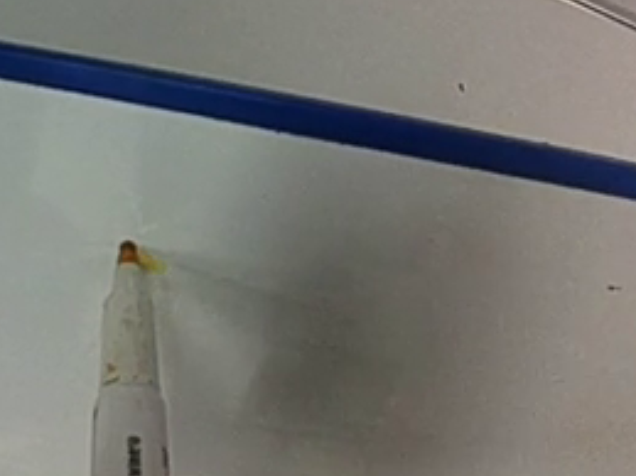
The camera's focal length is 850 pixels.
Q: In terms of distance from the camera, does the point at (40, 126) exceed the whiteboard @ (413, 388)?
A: Nope.
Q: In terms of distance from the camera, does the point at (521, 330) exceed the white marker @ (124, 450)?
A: Yep.
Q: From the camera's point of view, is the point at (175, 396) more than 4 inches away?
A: Yep.
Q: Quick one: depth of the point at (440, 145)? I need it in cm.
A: The point at (440, 145) sits about 13.7 centimetres away.
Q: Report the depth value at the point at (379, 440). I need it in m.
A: The camera is 0.158 metres from the point at (379, 440).
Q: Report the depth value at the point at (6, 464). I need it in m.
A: It's 0.160 metres away.
